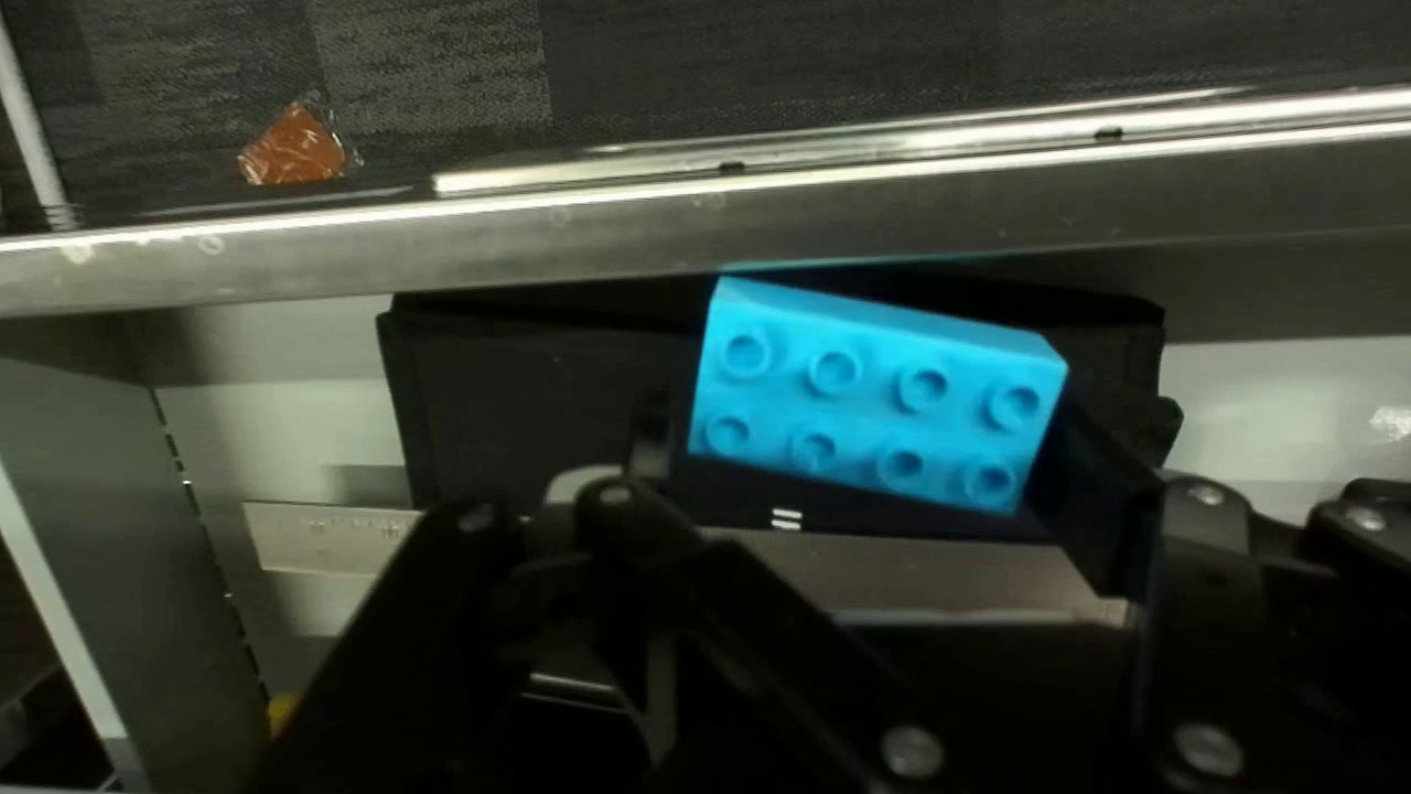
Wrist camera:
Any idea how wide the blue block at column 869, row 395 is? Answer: 0.035 metres
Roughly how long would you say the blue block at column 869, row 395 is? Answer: 0.065 metres
